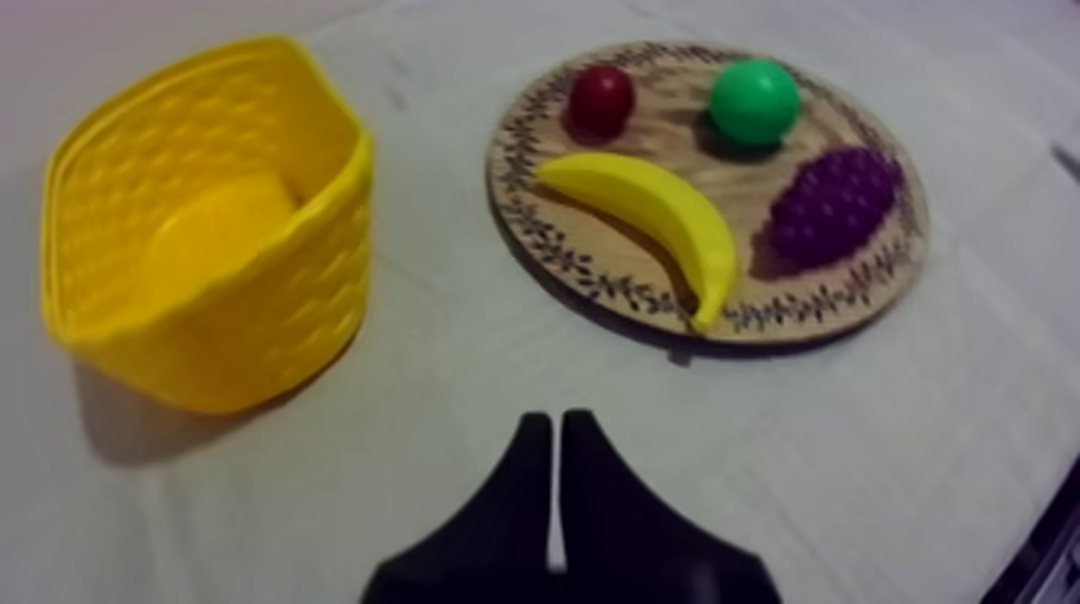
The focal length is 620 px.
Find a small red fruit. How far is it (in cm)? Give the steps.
Location: (601, 93)
Edges: (569, 97), (633, 106)
Size in pixels = sqrt((633 - 569)^2 + (106 - 97)^2) = 65 px
True size ≈ 4.6 cm
Distance from the camera = focal length * true size / size in pixels = 620 * 4.6 / 65 = 43.9 cm
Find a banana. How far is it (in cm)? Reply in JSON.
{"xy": [616, 183], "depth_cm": 37.5}
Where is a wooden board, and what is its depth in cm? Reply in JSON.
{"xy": [793, 307], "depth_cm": 34.2}
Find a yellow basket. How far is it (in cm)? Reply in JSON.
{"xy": [238, 116], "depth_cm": 40.4}
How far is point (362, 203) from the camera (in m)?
0.289
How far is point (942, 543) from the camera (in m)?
0.261
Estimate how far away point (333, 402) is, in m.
0.330
